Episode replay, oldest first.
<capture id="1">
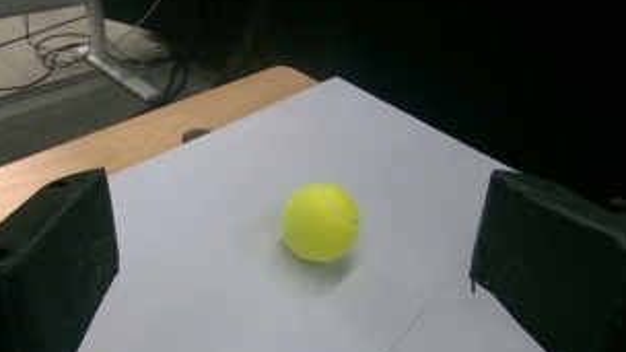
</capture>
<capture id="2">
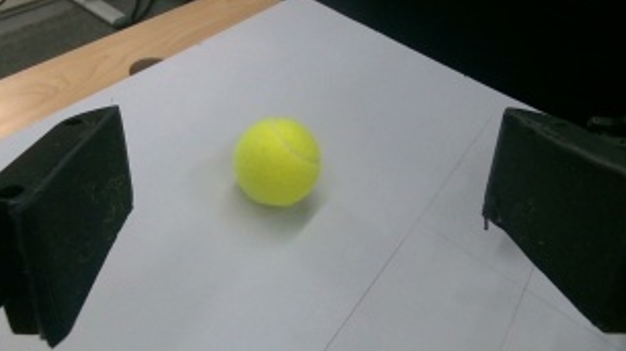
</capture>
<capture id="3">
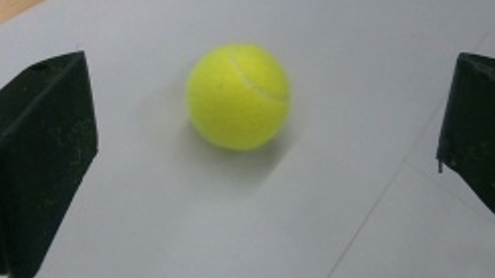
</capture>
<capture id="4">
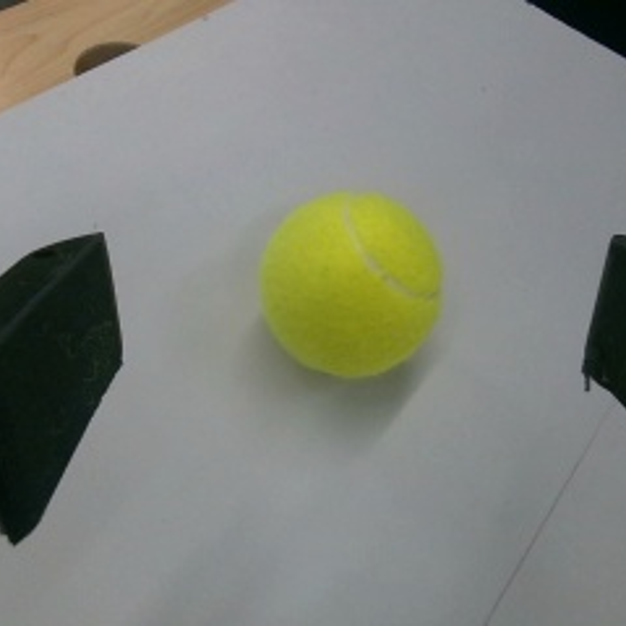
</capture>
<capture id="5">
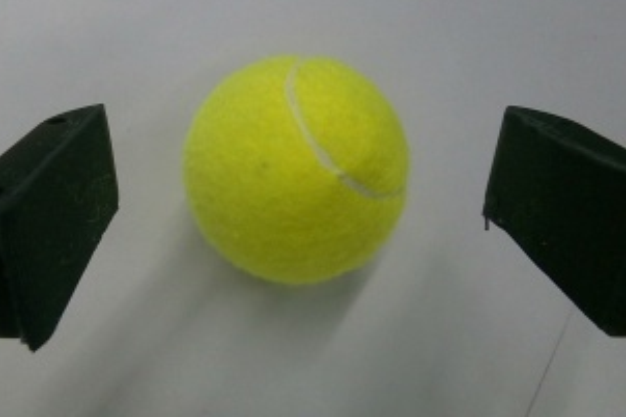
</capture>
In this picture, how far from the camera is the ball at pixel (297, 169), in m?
That's 0.104 meters.
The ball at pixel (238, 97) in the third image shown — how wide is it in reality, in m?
Just about 0.063 meters.
